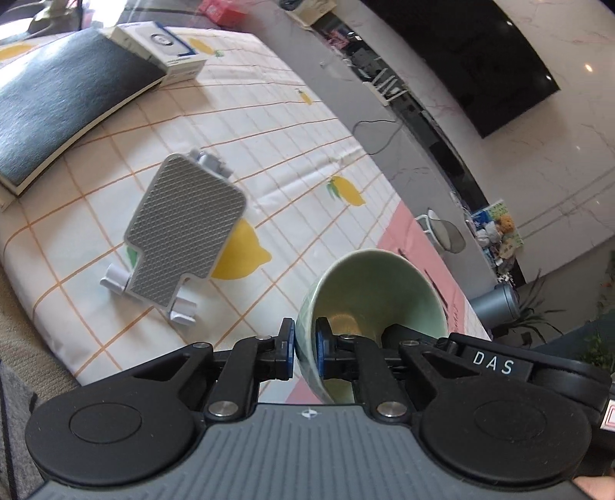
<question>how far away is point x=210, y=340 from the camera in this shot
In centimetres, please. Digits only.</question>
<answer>19</answer>
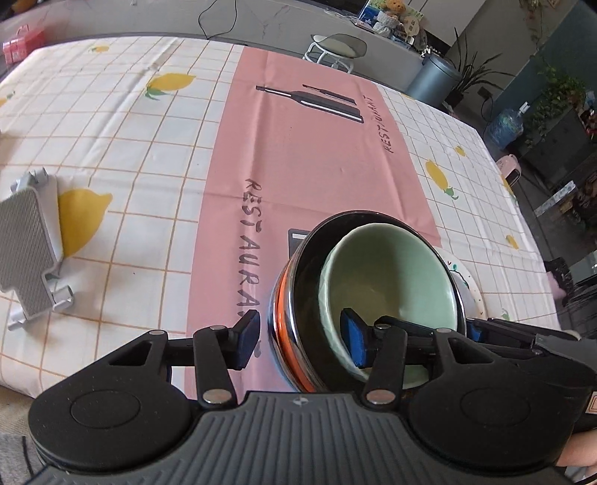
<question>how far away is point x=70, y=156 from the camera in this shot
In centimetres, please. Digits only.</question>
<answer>21</answer>
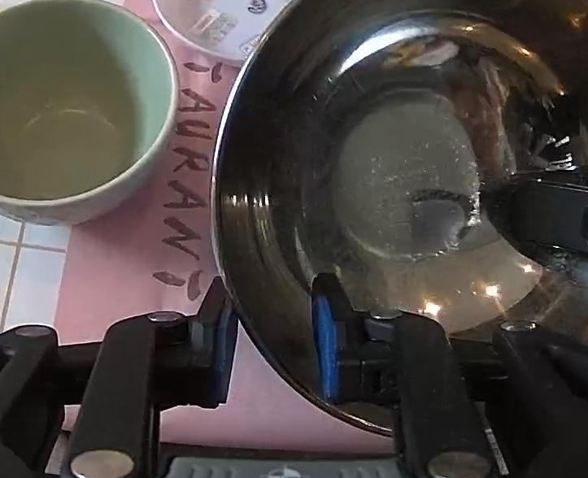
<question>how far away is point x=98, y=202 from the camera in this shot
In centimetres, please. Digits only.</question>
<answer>20</answer>
